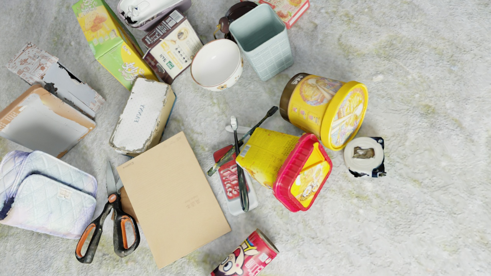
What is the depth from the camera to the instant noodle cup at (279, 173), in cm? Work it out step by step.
Edges: (253, 131), (320, 190)
True size parallel to the image plane ~ 15.0 cm
Apparent size = sqrt((320 - 253)**2 + (190 - 131)**2) = 89 px
Focal length ~ 350 px
Depth = focal length * true size / apparent size = 350 * 15.0 / 89 = 59.0 cm
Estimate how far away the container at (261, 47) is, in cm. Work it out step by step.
Edges: (246, 12), (283, 70)
True size parallel to the image plane ~ 13.6 cm
Apparent size = sqrt((283 - 246)**2 + (70 - 12)**2) = 69 px
Depth = focal length * true size / apparent size = 350 * 13.6 / 69 = 69.0 cm
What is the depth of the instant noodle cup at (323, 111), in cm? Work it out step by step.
Edges: (281, 93), (363, 121)
True size parallel to the image plane ~ 14.8 cm
Apparent size = sqrt((363 - 281)**2 + (121 - 93)**2) = 87 px
Depth = focal length * true size / apparent size = 350 * 14.8 / 87 = 59.5 cm
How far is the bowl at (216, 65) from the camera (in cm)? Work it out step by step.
Edges: (216, 39), (216, 91)
True size parallel to the image plane ~ 10.9 cm
Apparent size = 91 - 39 = 52 px
Depth = focal length * true size / apparent size = 350 * 10.9 / 52 = 73.4 cm
